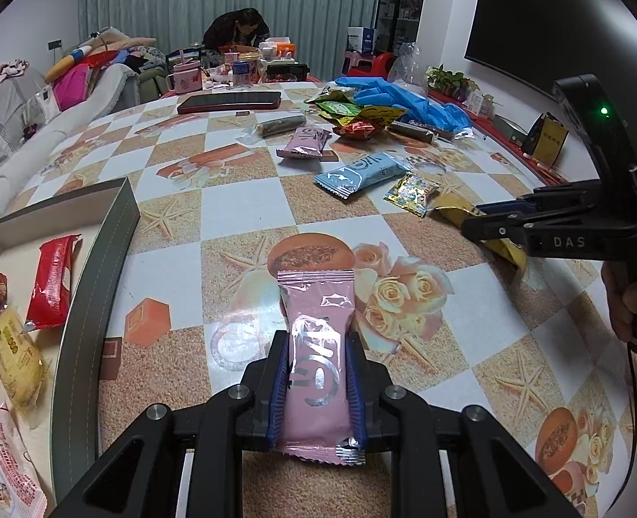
[INFO] pixel (174, 399) z-depth (mm): 101
[INFO] pixel (186, 401) depth (from camera) (mm): 101
[INFO] pixel (353, 393) z distance from camera (mm): 83
[INFO] pixel (445, 366) distance to camera (mm): 125
[INFO] pixel (491, 135) camera depth (mm): 1346
[INFO] distance between pixel (263, 281) and pixel (353, 393) (mm): 87
[INFO] 3D distance between pixel (491, 135) and pixel (174, 399) (mm): 1907
